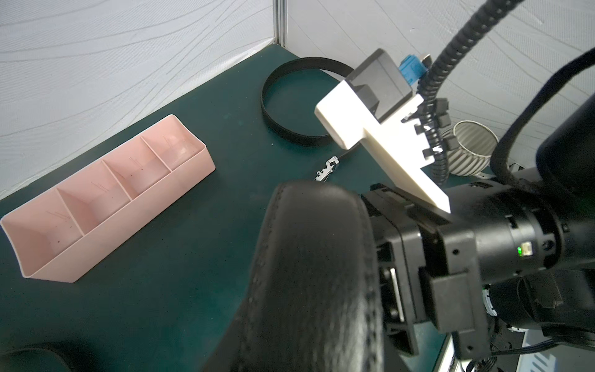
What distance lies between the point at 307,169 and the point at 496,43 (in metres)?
0.402

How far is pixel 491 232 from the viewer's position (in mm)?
117

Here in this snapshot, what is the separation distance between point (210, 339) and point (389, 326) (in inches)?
12.12

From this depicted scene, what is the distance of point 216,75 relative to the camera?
588mm

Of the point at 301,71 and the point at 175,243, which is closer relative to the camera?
the point at 175,243

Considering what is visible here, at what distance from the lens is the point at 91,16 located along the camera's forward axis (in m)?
0.361

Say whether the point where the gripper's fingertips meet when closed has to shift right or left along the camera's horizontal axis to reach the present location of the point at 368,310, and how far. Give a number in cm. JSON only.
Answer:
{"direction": "right", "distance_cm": 2.1}

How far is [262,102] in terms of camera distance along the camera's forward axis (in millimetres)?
499

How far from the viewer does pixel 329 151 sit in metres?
0.472

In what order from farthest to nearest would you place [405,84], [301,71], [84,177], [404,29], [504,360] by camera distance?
[301,71]
[404,29]
[84,177]
[504,360]
[405,84]

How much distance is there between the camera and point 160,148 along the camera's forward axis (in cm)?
44.3

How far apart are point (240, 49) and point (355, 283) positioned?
69.1 centimetres

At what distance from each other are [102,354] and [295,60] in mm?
679

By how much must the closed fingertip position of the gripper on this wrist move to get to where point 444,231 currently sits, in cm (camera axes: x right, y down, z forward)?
(7.1, -2.8, 0.4)

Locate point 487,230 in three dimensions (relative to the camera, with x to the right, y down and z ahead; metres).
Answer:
(0.109, 0.026, 0.118)

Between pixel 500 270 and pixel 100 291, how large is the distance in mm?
490

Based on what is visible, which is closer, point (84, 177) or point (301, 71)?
point (84, 177)

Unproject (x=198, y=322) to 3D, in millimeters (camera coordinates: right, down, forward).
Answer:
(-147, 200, 315)

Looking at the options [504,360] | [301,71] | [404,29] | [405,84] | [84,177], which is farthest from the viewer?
[301,71]

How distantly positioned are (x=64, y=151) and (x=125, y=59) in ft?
0.720

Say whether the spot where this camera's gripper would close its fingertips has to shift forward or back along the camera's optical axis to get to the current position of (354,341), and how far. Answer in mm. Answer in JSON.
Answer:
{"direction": "back", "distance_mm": 41}

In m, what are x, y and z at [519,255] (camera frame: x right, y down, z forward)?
(0.124, 0.039, 0.115)

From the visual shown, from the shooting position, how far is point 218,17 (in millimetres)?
518

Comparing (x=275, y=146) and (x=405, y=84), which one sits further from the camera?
(x=275, y=146)

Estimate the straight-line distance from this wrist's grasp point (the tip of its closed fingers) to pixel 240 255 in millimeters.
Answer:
292

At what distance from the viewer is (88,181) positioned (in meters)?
0.377

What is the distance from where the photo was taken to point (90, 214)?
38.2 centimetres
